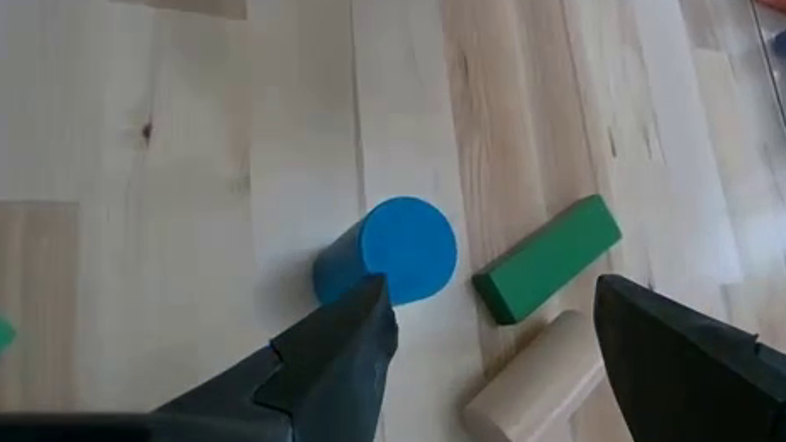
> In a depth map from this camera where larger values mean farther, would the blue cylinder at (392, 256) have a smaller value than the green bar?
Yes.
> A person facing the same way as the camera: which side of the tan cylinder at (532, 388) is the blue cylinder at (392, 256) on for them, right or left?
Left.
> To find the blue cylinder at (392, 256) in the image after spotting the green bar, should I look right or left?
Left.
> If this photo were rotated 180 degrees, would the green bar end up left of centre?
Yes.
